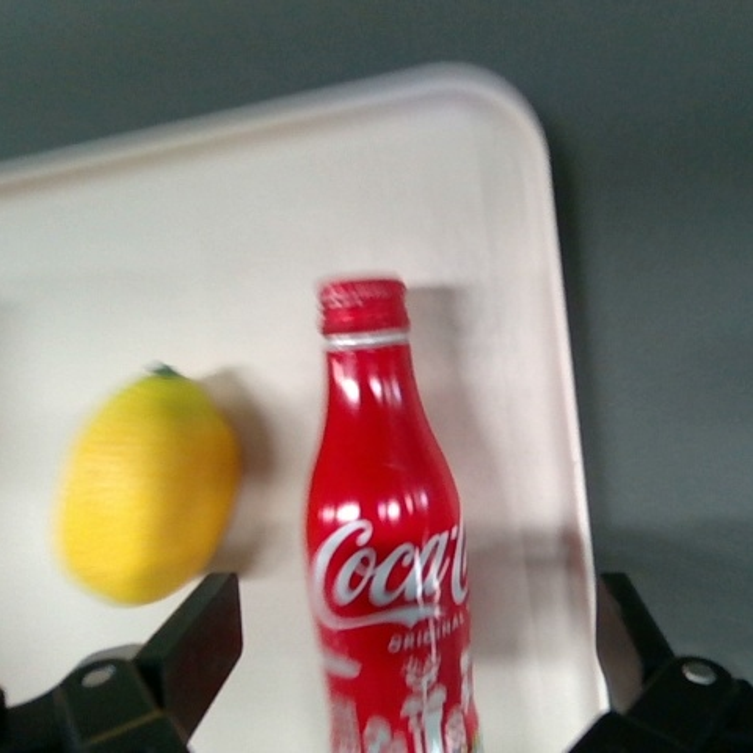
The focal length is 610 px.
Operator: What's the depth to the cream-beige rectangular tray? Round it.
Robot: Approximately 0.26 m.
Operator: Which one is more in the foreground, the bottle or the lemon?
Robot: The bottle is the nearer one.
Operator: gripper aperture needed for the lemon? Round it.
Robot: Roughly 0.06 m.
